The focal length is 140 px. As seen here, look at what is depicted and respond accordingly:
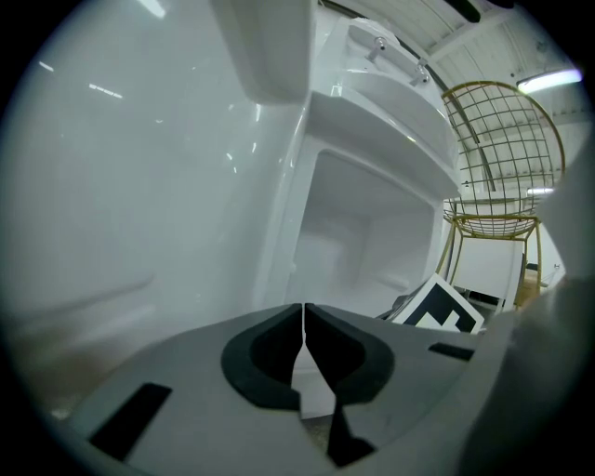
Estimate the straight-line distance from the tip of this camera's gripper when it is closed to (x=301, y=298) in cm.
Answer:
22.0

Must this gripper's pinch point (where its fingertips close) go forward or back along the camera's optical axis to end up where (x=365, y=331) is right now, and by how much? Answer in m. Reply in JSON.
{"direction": "back", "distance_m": 0.049}

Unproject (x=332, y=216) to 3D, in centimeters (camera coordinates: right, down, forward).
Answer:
(7.7, -4.8, 31.9)

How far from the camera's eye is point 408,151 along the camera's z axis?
0.425 ft

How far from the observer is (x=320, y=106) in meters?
0.109

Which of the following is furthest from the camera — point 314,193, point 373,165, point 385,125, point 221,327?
point 314,193

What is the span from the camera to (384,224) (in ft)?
0.972

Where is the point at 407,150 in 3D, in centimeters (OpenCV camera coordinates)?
(13.1, -10.5, 12.9)

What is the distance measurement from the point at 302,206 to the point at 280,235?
36 millimetres

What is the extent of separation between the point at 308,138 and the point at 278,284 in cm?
15.9

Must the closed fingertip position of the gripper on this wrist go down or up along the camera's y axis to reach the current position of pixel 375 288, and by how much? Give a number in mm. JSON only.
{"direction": "down", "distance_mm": 66}

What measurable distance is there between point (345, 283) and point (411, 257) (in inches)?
6.53

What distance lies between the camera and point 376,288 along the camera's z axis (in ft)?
0.932

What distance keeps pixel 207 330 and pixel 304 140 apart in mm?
180

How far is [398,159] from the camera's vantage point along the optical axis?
0.146 m

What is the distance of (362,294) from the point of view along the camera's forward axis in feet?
1.052

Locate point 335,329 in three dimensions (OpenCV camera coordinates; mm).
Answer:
(20, 52, 69)

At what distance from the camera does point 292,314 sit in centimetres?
8.8

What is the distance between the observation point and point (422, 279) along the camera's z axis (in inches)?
7.51

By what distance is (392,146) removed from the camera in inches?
5.18

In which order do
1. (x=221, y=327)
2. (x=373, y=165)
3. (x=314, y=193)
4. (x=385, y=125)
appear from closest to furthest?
(x=221, y=327)
(x=385, y=125)
(x=373, y=165)
(x=314, y=193)

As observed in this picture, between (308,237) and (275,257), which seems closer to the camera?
(275,257)

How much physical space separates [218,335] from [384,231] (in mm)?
342

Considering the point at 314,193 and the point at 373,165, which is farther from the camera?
the point at 314,193

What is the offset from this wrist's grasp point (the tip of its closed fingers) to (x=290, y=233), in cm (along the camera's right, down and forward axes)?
(-1.7, -5.6, 2.6)

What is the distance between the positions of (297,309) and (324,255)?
0.232 meters
